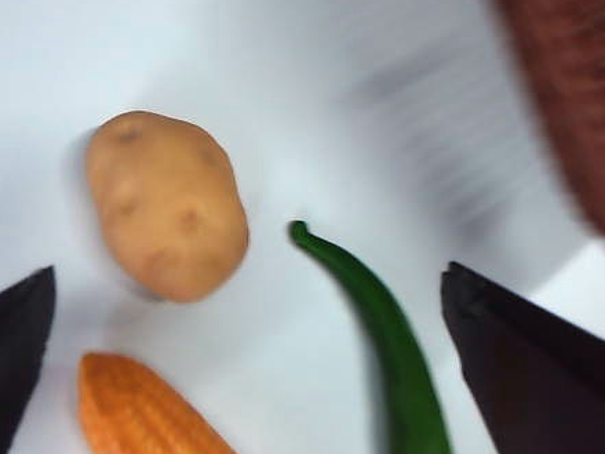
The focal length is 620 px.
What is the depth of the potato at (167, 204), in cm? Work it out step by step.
Real size ≈ 8.7 cm
Opposite edges: (141, 112), (195, 299)
Size in the image = sqrt((195 - 141)^2 + (299 - 112)^2) = 195 px
Depth = focal length * real size / size in the image = 620 * 8.7 / 195 = 27.7 cm
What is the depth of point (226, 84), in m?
0.366
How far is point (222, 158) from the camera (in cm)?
28.9
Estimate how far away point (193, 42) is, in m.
0.372
